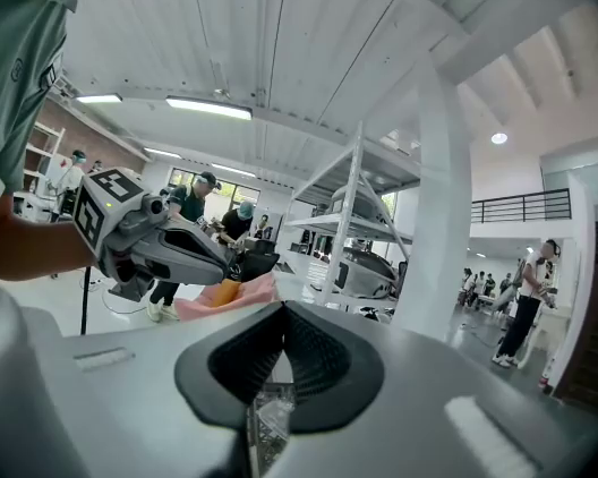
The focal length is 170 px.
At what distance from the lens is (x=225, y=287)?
5.206 feet

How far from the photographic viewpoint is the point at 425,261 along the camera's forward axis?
2.575 ft

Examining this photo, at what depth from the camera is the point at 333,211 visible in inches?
46.41

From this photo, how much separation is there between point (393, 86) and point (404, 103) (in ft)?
0.88

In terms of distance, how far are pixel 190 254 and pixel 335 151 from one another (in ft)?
9.58

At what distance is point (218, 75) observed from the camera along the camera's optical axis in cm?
138.5

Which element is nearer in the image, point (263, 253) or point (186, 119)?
point (263, 253)

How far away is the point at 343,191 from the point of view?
3.502 ft

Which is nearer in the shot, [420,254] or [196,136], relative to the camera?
[420,254]

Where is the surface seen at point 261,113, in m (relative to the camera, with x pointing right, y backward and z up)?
(-0.508, -1.950, 1.710)

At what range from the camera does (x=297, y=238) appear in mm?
5461

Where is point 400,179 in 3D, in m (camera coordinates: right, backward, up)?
(0.774, -1.151, 0.434)

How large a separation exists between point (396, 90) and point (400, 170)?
39.52 inches

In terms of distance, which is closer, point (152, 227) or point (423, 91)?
point (152, 227)

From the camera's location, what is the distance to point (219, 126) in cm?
254.9

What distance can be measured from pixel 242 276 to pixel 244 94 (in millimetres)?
2387

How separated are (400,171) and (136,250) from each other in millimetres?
1334

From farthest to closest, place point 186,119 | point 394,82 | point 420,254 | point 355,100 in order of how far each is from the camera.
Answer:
point 186,119 → point 355,100 → point 394,82 → point 420,254

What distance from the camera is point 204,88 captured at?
1615mm

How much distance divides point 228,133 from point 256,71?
1.73 meters

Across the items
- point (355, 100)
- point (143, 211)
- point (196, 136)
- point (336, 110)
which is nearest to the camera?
point (143, 211)

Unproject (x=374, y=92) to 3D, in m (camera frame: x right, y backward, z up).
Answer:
(0.815, -1.340, 1.498)

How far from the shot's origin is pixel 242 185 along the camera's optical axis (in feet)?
15.87
